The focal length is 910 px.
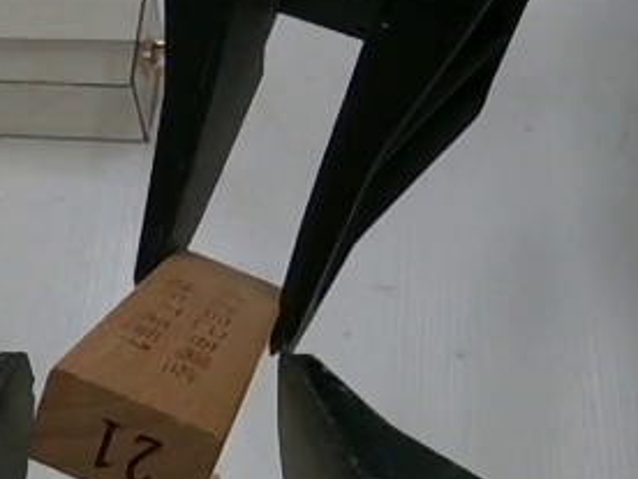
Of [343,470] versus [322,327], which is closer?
[343,470]

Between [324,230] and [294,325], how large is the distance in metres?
0.021

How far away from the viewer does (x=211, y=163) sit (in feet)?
0.603

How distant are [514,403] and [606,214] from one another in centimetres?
12.8

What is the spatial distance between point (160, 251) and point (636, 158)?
0.438 meters

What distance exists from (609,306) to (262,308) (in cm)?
38.7

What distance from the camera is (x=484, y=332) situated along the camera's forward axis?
19.90 inches

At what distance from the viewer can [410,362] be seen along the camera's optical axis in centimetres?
49.6

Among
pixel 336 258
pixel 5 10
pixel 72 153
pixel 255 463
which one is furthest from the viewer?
pixel 5 10

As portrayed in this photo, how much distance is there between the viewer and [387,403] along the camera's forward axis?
19.10 inches

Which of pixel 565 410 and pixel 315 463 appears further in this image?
pixel 565 410

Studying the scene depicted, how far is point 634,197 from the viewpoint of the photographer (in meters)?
0.547

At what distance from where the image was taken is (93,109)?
1.736 feet

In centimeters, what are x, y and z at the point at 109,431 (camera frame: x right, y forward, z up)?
(-3.0, 12.5, -2.7)

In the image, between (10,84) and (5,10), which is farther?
(5,10)

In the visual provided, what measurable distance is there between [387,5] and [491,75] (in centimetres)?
5.7

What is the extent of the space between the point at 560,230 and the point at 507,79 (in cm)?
10.6

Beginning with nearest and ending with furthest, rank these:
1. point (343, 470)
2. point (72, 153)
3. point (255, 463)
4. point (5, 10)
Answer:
point (343, 470), point (255, 463), point (72, 153), point (5, 10)

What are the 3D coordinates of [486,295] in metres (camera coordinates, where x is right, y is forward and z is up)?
(0.090, 0.515, -0.031)

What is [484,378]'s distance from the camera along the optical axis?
1.620 ft

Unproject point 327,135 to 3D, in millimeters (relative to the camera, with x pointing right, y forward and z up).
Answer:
(4, 559, 63)

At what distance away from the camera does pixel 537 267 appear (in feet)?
1.720

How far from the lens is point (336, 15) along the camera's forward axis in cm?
19.3
